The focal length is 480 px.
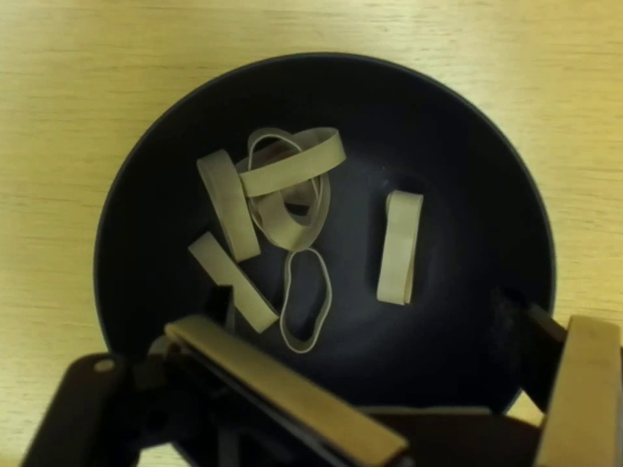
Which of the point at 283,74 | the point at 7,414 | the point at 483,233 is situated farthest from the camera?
the point at 7,414

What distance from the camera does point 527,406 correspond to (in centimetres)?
26.1

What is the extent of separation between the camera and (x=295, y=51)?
23.0 centimetres

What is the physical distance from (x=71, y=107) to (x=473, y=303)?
21.8 centimetres

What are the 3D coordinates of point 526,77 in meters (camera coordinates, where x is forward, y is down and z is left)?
(0.234, -0.073, -0.101)

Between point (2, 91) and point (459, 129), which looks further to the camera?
point (2, 91)

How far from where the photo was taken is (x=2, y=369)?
253mm

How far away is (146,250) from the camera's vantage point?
205 millimetres

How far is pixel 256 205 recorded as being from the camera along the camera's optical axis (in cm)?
22.3

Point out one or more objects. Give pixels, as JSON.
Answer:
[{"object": "folded band", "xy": [400, 249]}]

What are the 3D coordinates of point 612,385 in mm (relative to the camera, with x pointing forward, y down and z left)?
(99, 30, -59)

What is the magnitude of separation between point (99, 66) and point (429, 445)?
0.23 meters

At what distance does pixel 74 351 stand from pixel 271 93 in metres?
0.18

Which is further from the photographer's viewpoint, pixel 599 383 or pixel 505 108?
pixel 505 108

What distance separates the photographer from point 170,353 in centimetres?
11.1

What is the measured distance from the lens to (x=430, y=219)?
235mm

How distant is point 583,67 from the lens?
23.4cm

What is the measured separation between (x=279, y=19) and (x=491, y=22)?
0.324 ft
